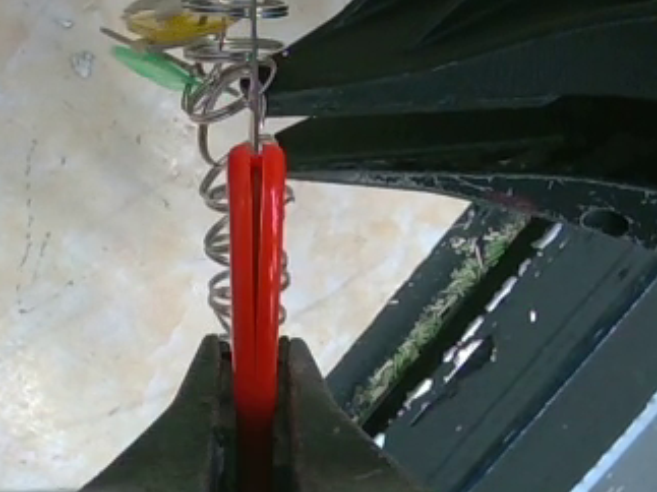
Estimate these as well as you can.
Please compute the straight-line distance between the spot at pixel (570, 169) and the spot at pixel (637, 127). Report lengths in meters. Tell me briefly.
Around 0.018 m.
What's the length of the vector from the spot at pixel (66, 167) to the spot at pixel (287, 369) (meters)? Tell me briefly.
0.191 m or so.
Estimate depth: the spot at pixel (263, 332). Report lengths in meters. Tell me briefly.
0.105 m from the camera.
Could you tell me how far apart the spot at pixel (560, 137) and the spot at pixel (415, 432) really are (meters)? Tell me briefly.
My estimate is 0.235 m.
